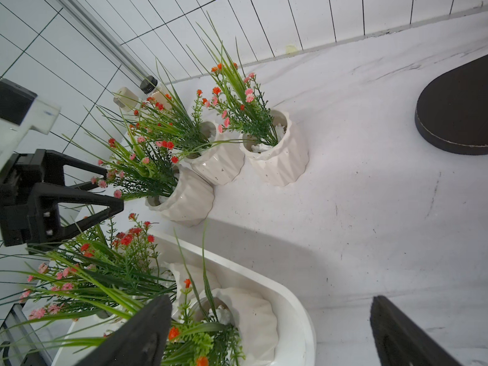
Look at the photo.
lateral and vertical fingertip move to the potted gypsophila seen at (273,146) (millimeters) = right: 2 and up: 3
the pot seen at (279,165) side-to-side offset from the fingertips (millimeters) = right: 11
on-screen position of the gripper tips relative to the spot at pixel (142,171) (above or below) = below
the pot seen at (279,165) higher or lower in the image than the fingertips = higher
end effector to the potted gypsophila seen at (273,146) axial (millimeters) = 229
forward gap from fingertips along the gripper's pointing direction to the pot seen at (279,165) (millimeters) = 218
